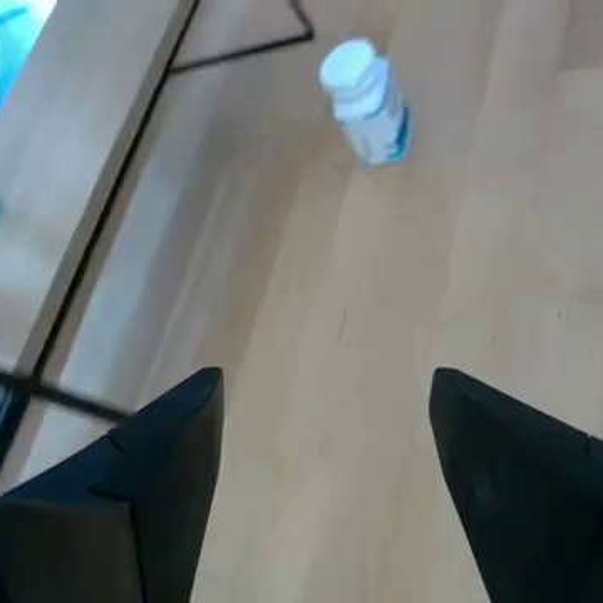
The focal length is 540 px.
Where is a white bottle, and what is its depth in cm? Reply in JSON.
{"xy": [359, 84], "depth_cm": 35.7}
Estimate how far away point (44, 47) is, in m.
0.49
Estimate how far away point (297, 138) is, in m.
0.49
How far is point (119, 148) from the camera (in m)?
0.36
